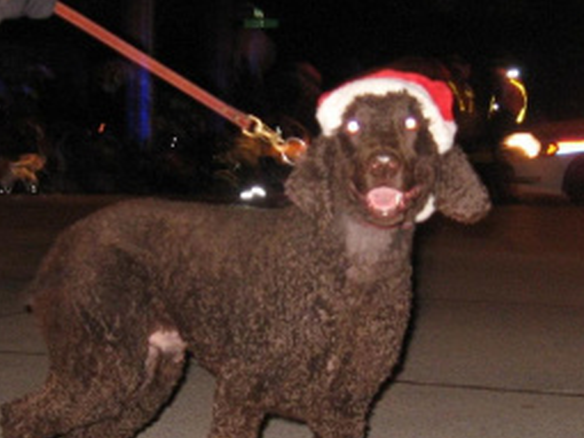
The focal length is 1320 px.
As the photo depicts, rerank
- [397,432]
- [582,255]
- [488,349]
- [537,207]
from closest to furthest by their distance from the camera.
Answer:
[397,432] → [488,349] → [582,255] → [537,207]

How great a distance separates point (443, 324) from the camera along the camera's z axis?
23.4 feet

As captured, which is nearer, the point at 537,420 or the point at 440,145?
the point at 440,145

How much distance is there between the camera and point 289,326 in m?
3.15

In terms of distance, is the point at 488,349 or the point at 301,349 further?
the point at 488,349

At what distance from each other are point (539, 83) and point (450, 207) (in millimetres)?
37994

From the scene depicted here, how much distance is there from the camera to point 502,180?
16694 mm

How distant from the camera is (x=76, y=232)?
362 cm

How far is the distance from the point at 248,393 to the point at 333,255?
0.40 meters

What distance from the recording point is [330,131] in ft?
10.9

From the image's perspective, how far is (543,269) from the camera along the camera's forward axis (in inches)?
374

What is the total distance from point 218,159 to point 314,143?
14.8 meters

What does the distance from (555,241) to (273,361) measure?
27.7ft

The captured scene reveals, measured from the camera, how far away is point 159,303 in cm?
356

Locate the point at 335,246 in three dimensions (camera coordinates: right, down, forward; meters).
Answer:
(0.10, 0.07, 3.15)

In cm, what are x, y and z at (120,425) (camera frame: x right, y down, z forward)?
(-49, 59, 378)

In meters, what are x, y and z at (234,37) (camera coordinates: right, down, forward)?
(-0.98, -3.09, 22.67)

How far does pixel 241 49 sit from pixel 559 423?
678 inches

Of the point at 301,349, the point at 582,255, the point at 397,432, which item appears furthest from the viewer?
the point at 582,255

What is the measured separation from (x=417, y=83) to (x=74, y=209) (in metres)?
10.9

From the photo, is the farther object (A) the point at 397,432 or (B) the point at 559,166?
(B) the point at 559,166

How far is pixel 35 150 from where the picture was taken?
17.7m

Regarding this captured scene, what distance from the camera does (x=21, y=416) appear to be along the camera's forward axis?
3.61 meters
